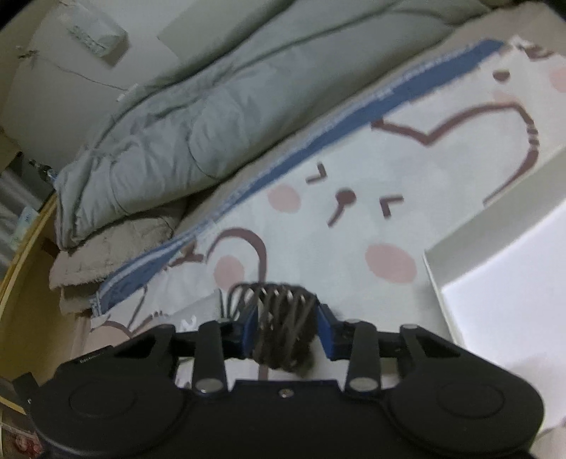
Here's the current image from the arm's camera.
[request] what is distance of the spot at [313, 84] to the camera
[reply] roughly 14.3 in
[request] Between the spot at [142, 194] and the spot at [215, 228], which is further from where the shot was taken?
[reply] the spot at [142, 194]
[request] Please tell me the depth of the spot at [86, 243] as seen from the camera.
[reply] roughly 18.2 in
